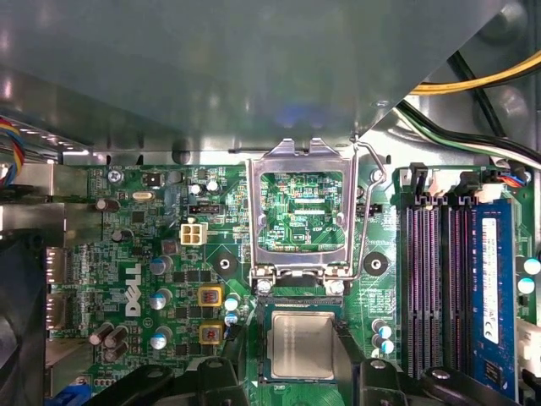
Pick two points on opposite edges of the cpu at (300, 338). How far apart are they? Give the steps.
Real size ≈ 3.3 cm
Opposite edges: (300, 380), (301, 311)
Size in pixels = √((301 - 300)² + (380 - 311)²) = 69 px
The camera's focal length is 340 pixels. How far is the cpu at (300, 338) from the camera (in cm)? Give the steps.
Distance from the camera = focal length · real size / size in pixels = 340 · 3.3 / 69 = 16.3 cm
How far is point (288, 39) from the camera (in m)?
0.066
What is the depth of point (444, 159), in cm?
17.6
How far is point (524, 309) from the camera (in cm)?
16.7
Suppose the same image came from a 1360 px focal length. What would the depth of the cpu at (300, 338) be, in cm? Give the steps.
Distance from the camera = focal length · real size / size in pixels = 1360 · 3.3 / 69 = 65.0 cm
